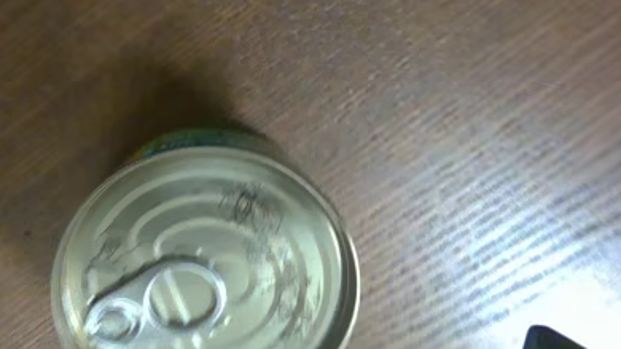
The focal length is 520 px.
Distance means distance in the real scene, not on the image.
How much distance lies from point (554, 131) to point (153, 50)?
0.126 meters

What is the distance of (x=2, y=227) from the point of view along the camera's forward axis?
14.5cm

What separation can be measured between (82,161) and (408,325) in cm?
11.8

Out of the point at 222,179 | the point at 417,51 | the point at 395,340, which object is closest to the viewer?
the point at 222,179

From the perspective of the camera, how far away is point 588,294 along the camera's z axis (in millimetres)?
188

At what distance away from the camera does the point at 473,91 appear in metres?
0.161

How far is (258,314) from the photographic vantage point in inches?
5.23

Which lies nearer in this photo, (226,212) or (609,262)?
(226,212)

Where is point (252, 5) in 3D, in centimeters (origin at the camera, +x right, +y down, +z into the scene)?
(-1.6, -4.7, 14.2)

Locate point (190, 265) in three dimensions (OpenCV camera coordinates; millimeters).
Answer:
(-29, 22, 124)

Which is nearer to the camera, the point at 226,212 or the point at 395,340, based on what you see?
the point at 226,212

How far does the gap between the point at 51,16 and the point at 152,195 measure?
2.37 inches

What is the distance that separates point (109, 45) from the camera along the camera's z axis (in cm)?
13.8

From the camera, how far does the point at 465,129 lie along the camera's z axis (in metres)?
0.164

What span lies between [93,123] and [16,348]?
77mm

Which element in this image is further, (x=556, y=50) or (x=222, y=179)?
(x=556, y=50)

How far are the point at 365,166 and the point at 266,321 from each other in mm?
56

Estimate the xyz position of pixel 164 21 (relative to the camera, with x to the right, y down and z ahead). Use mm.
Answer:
(-40, -42, 139)

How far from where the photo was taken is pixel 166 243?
123mm

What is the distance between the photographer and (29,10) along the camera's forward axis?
132 millimetres

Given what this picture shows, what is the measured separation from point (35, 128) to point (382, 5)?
0.345 feet

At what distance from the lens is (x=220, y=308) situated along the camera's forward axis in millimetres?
130

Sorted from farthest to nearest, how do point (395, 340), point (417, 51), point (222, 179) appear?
point (395, 340), point (417, 51), point (222, 179)
